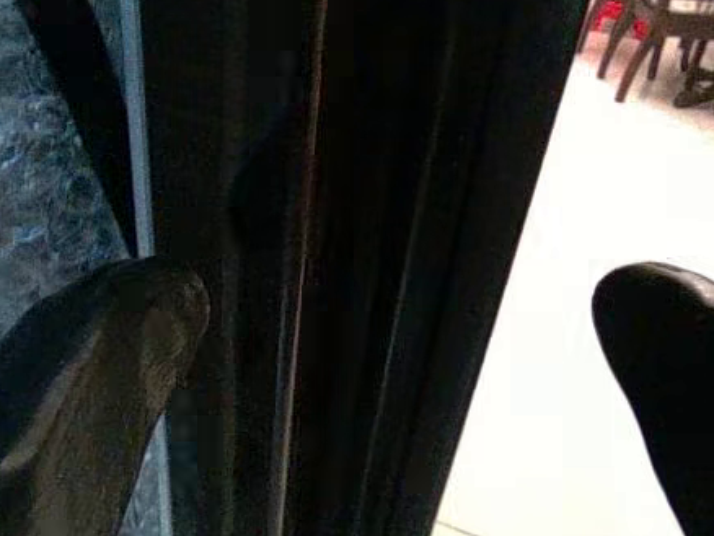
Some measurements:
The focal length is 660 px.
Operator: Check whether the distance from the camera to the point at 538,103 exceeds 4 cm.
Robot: Yes.
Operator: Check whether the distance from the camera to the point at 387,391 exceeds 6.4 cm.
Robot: Yes.
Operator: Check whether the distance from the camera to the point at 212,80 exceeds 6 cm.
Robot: Yes.
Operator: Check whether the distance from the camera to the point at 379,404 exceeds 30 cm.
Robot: No.
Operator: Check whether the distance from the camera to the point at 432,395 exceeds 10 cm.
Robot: Yes.
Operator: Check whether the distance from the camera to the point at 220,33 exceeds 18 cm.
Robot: No.
